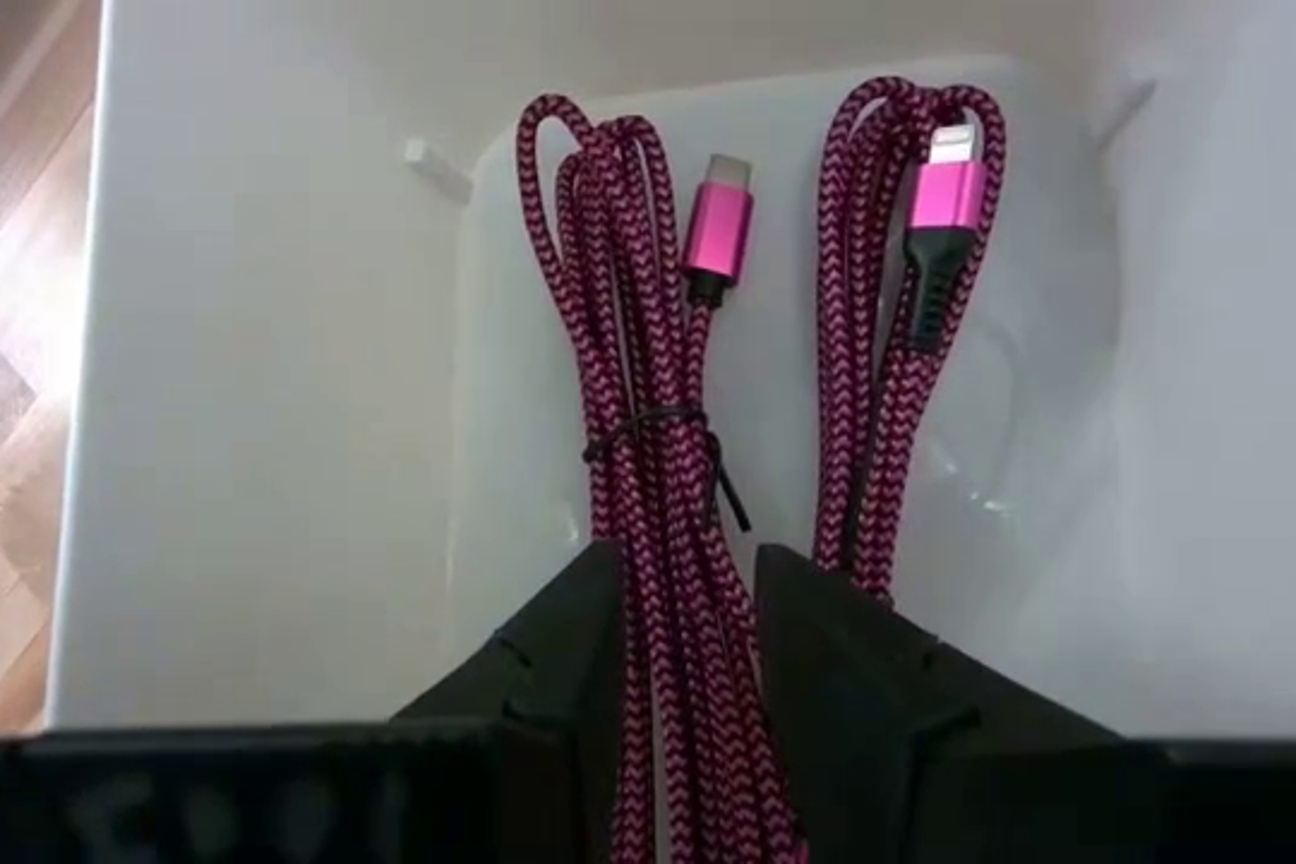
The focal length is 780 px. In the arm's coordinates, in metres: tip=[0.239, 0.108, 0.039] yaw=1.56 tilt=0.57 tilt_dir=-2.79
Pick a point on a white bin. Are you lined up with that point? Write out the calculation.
White bin: at (325, 488)
Going straight down, the gripper lands at: (707, 575)
Error right in the image ≈ -0.060 m
Error up in the image ≈ 0.014 m
Image right, in the arm's axes = (cos(yaw), sin(yaw)) = (cos(1.56), sin(1.56)) = (0.011, 1.000)
Image up, in the arm's axes = (-sin(yaw), cos(yaw)) = (-1.000, 0.011)
Move = error right × image right + error up × image up = -0.060 × (0.011, 1.000) + 0.014 × (-1.000, 0.011) = (-0.015, -0.060) m
Target = tip + move = (0.239, 0.108) + (-0.015, -0.060) = (0.224, 0.048) m
Length of the move = √((-0.015)² + (-0.060)²) = 0.062 m
Lined up (within 0.02 m)? 0.062 ≥ 0.02, so no
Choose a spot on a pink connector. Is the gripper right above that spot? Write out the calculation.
Pink connector: at (949, 181)
Going straight down, the gripper lands at: (707, 575)
Error right in the image ≈ 0.039 m
Error up in the image ≈ 0.058 m
Image right, in the arm's axes = (cos(yaw), sin(yaw)) = (cos(1.56), sin(1.56)) = (0.011, 1.000)
Image up, in the arm's axes = (-sin(yaw), cos(yaw)) = (-1.000, 0.011)
Move = error right × image right + error up × image up = 0.039 × (0.011, 1.000) + 0.058 × (-1.000, 0.011) = (-0.058, 0.040) m
Target = tip + move = (0.239, 0.108) + (-0.058, 0.040) = (0.181, 0.148) m
Length of the move = √((-0.058)² + 0.040²) = 0.070 m
Lined up (within 0.02 m)? 0.070 ≥ 0.02, so no
